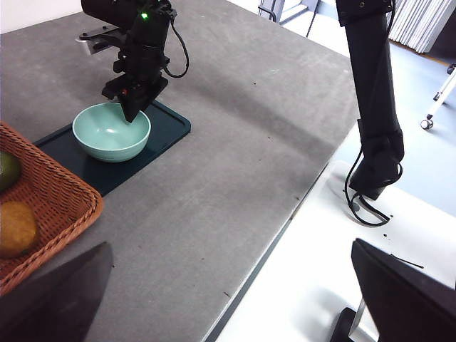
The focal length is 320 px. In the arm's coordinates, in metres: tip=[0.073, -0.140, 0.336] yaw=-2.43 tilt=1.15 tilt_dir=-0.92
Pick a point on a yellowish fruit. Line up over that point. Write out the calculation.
Yellowish fruit: at (16, 228)
Spot straight below the gripper: below the image
Offset right in the image ≈ -0.234 m
Offset up in the image ≈ 0.166 m
Image right, in the arm's axes = (cos(yaw), sin(yaw)) = (cos(-2.43), sin(-2.43)) = (-0.757, -0.653)
Image up, in the arm's axes = (-sin(yaw), cos(yaw)) = (0.653, -0.757)
Move = offset right × image right + offset up × image up = -0.234 × (-0.757, -0.653) + 0.166 × (0.653, -0.757) = (0.286, 0.027) m
Target = tip + move = (0.073, -0.140) + (0.286, 0.027) = (0.359, -0.113) m
Length of the move = √(0.286² + 0.027²) = 0.287 m
Lined up to begin with (within 0.02 m)? 0.287 ≥ 0.02, so no
